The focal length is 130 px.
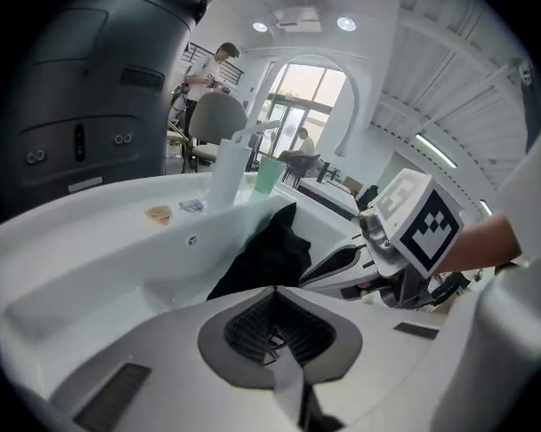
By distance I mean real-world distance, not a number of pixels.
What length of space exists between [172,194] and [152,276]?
13.6 cm

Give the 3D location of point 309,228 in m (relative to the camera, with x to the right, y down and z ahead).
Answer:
(0.113, 0.035, 0.383)

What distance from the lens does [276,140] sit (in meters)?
4.865

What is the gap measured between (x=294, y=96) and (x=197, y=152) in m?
5.322

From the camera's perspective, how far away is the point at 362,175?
12.135 ft

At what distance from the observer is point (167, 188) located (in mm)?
196

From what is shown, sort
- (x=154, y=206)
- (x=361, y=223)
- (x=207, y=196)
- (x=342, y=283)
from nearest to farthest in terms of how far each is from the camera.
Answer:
1. (x=342, y=283)
2. (x=361, y=223)
3. (x=154, y=206)
4. (x=207, y=196)

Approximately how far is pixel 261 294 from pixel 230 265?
23.4cm

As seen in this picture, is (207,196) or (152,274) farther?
(207,196)

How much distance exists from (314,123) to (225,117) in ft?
15.453

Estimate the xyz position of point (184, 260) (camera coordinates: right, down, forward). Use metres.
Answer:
(-0.137, 0.069, 0.186)

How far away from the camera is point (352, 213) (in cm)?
71.5

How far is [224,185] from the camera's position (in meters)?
0.227

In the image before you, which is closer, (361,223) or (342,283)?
(342,283)

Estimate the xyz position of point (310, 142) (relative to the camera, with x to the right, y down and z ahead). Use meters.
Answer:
(0.846, -1.553, 2.566)

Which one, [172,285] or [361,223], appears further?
[172,285]

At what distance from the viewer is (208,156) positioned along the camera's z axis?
0.827 metres

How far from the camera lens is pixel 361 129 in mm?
3268

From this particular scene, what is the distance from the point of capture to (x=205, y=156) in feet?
2.739

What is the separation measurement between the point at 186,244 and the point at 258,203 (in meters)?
0.184

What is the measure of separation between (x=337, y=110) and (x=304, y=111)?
1.202m

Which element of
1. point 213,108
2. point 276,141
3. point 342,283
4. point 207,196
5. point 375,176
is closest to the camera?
point 342,283

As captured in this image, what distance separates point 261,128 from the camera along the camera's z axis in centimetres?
17.8
